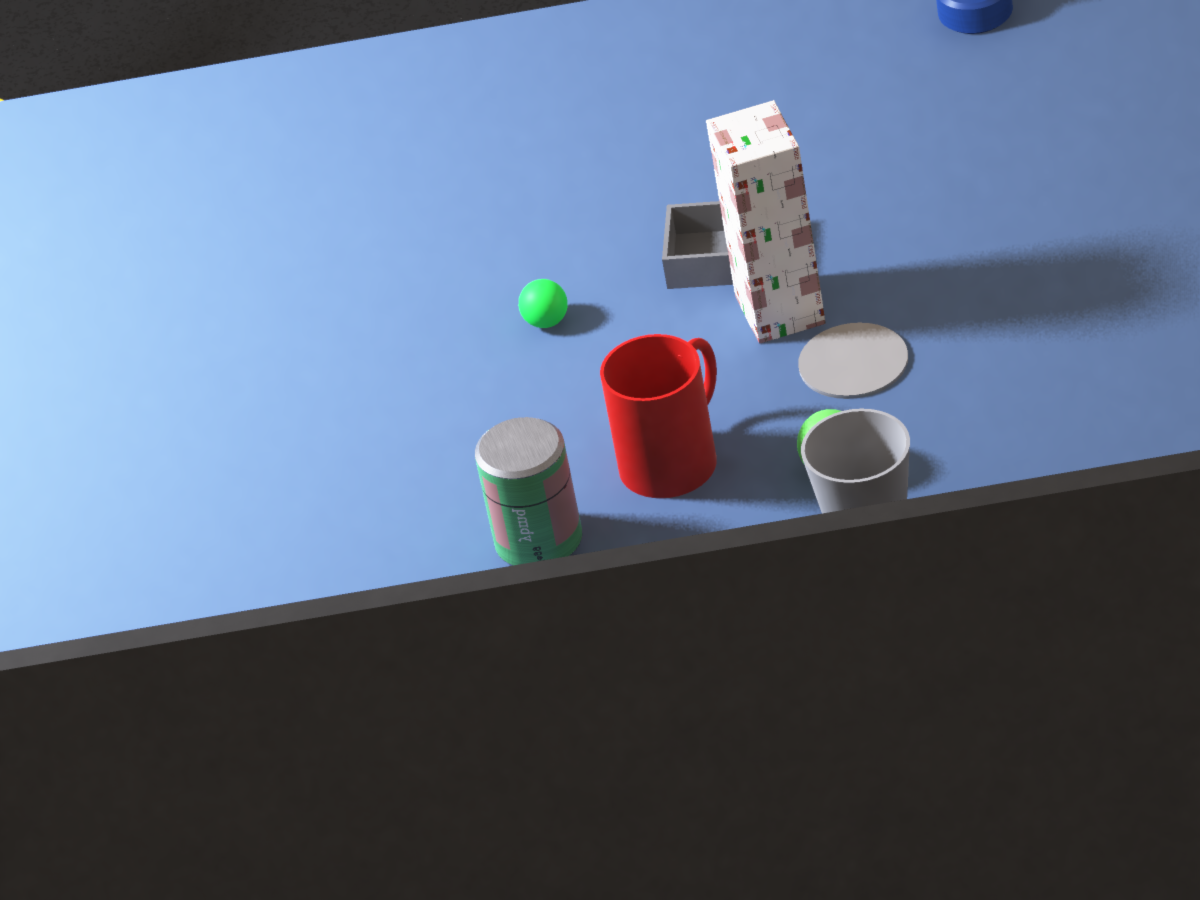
How far away from the viewer does the ball at (543,303) sit? 4.15 metres
Tell me the distance between the camera and the cup at (857,459). 3.92 metres
At what distance from the camera does the box at (766,221) appear? 4.03 metres
Guess how far the mug at (661,413) is from the lens. 3.93 metres
The spot at (791,331) is how far from the camera? 4.12 metres
Please determine how far apart the box at (766,221) and the ball at (543,303) are. 0.23 metres
i need the depth for the spot at (709,281) 4.18 metres
